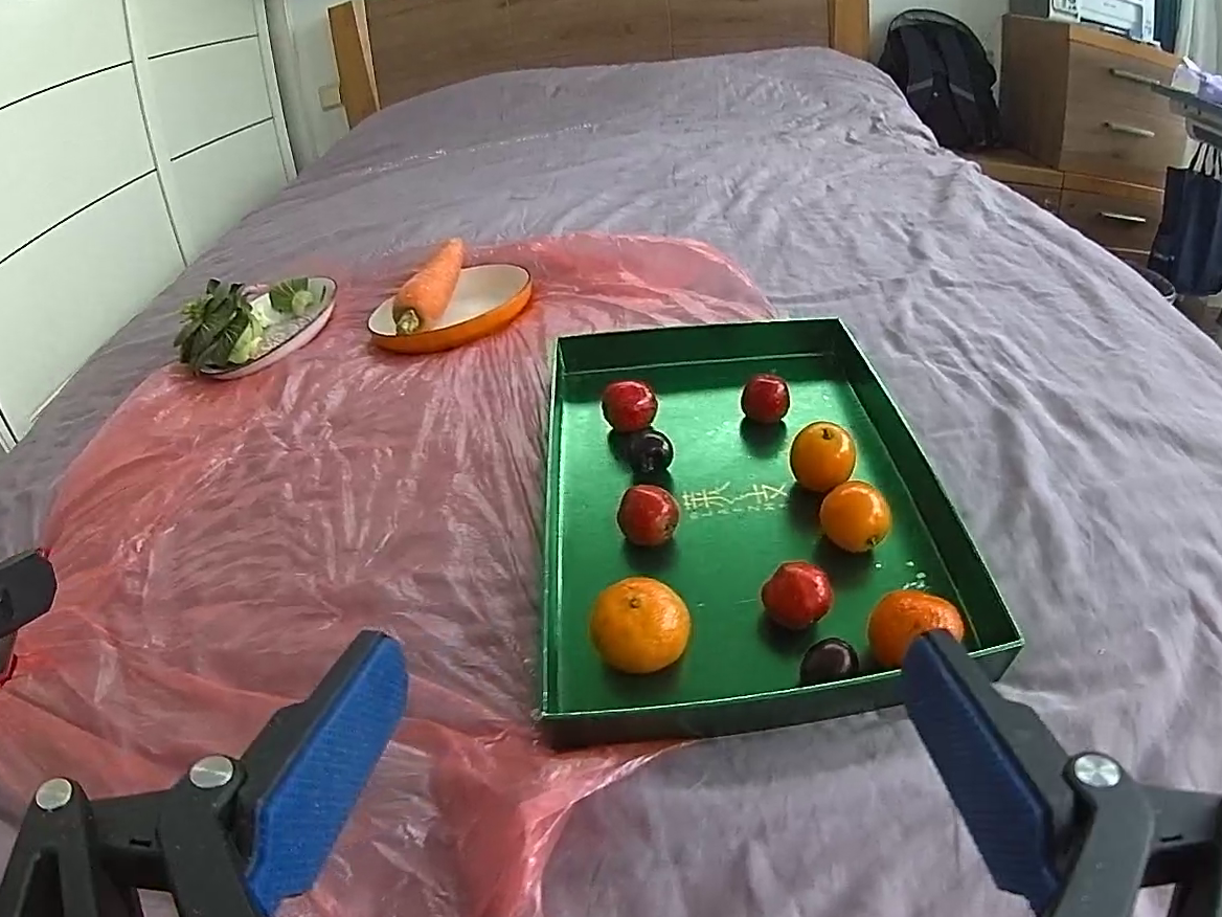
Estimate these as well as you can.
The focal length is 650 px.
Cutting the print down the middle and keeping only the left piece, would you still have most of the carrot?
A. no
B. yes
B
Which way would a fan aimed from the carrot at the orange at (640,623) push the air, left or right as seen by the camera?
A. right
B. left
A
